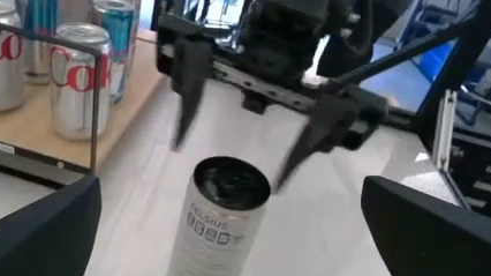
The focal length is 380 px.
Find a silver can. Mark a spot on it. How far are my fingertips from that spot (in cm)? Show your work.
Where the fingertips would meet: at (233, 194), depth ≈ 11.0 cm
Silver can: at (229, 189), depth ≈ 24.4 cm
Forward = object depth − fingertip depth = 24.4 − 11.0 = 13.4 cm
Right of the fingertips ≈ 1.0 cm
Down from the fingertips ≈ 2.1 cm
Total distance = √(forward² + right² + down²) = √(13.4² + 1.0² + 2.1²) = 13.6 cm
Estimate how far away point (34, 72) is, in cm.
51.6
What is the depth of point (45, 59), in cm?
51.2
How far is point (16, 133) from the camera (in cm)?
42.4
